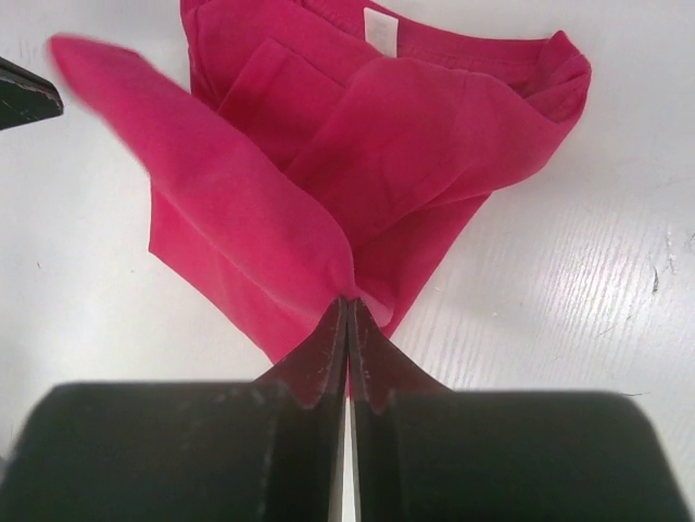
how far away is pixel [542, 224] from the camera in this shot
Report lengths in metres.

It's 0.256 metres away.

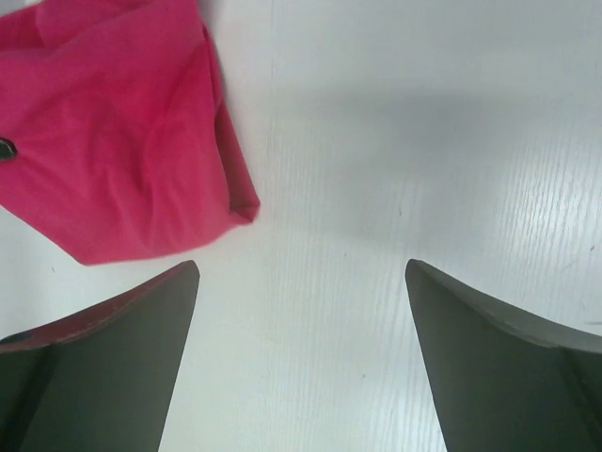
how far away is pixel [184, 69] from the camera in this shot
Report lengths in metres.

It's 0.276 metres away.

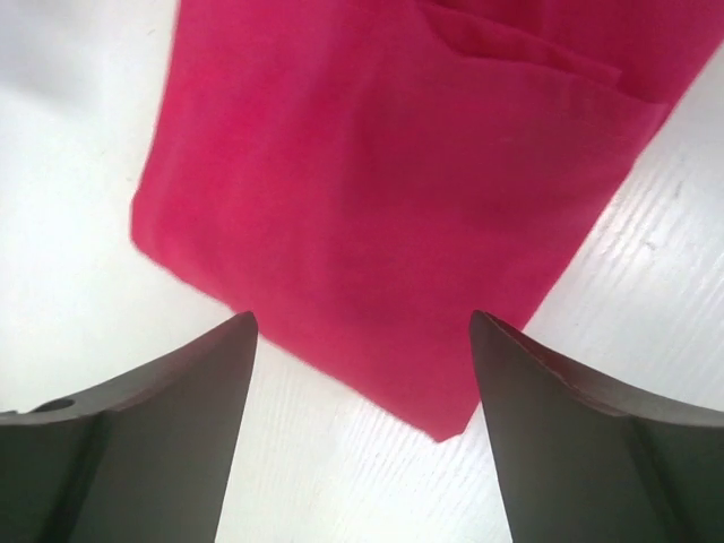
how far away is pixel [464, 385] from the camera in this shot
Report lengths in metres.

It's 0.224 metres away.

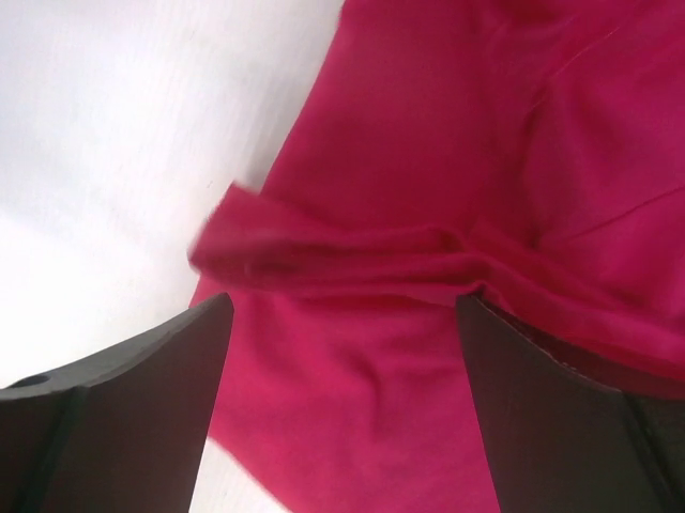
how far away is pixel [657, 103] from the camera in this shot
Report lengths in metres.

It's 0.129 metres away.

